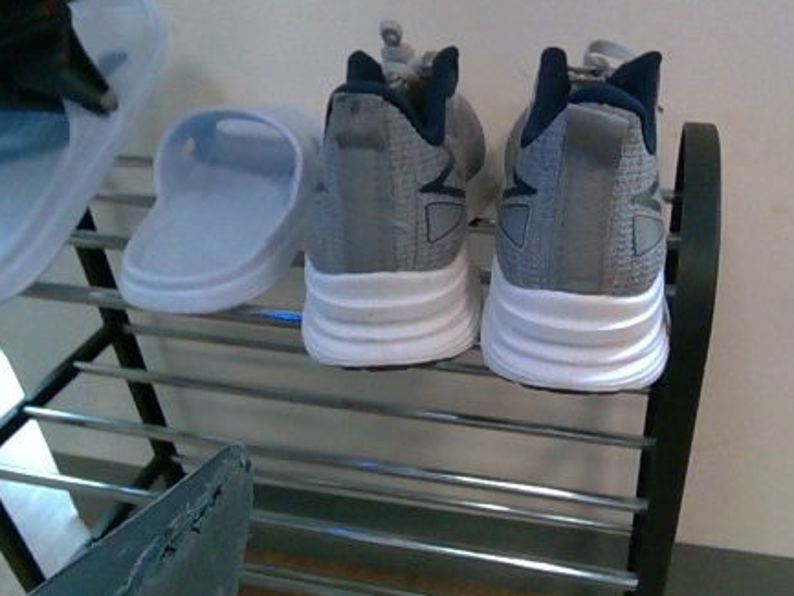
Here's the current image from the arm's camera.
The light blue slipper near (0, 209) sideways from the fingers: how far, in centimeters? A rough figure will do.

27cm left

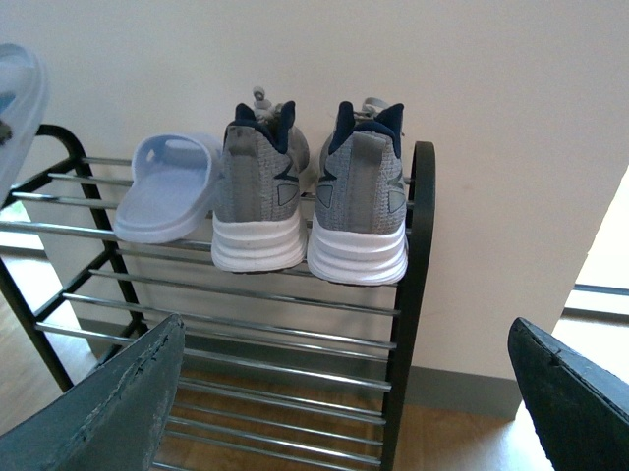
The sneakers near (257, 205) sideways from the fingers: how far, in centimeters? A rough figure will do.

5cm left

